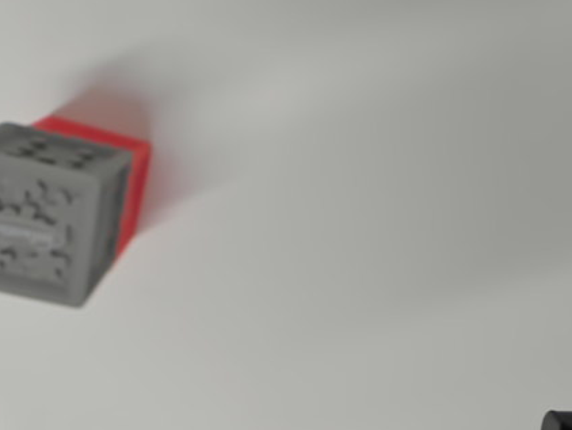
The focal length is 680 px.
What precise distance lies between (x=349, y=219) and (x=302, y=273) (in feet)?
0.127

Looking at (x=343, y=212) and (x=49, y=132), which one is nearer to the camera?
(x=49, y=132)

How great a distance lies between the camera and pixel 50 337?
38.2 centimetres

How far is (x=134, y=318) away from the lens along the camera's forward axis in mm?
378

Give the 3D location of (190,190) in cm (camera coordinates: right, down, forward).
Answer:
(-5.0, -1.3, 35.9)

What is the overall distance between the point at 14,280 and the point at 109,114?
0.116 meters

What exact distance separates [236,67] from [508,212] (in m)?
0.158

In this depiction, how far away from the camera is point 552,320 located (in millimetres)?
373

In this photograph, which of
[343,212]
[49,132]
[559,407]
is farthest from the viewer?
[559,407]

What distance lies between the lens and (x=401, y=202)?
0.358m

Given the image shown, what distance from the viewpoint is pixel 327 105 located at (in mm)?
346

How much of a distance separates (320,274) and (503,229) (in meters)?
0.099

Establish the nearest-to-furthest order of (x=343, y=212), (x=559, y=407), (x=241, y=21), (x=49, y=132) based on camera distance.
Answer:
1. (x=49, y=132)
2. (x=241, y=21)
3. (x=343, y=212)
4. (x=559, y=407)

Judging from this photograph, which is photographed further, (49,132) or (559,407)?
(559,407)

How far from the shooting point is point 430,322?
375 mm

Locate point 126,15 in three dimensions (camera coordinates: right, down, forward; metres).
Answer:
(-0.077, -0.096, 0.337)

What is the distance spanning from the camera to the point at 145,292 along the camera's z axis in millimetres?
374

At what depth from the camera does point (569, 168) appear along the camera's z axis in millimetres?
352

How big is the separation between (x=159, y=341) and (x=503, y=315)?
190 millimetres

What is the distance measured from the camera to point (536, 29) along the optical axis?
1.098 feet

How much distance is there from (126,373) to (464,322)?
0.191m

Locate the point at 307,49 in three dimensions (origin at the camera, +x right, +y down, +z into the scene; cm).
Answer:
(1.0, -8.1, 33.9)

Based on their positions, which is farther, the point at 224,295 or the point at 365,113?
the point at 224,295
